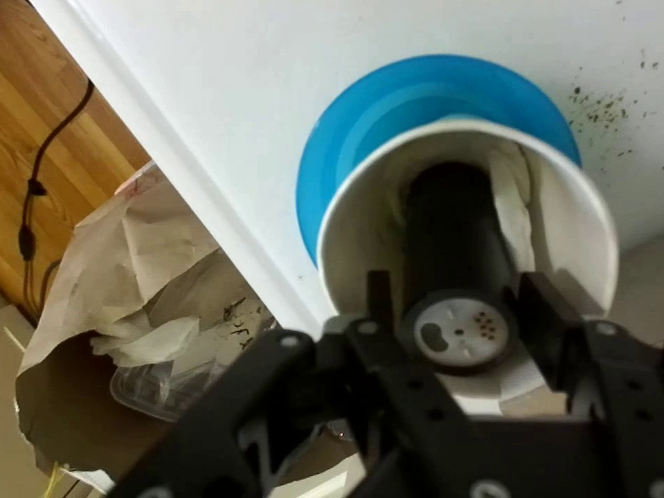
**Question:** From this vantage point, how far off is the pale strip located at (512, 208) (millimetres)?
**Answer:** 187 millimetres

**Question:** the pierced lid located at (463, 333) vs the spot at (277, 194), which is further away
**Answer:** The spot at (277, 194)

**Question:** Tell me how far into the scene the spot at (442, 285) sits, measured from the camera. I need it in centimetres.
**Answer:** 14.8 centimetres

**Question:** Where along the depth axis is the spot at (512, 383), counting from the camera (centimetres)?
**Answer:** 15.6 centimetres

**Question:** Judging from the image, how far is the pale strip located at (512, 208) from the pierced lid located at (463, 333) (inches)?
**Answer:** 2.4 inches

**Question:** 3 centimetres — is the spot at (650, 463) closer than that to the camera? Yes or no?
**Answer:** No

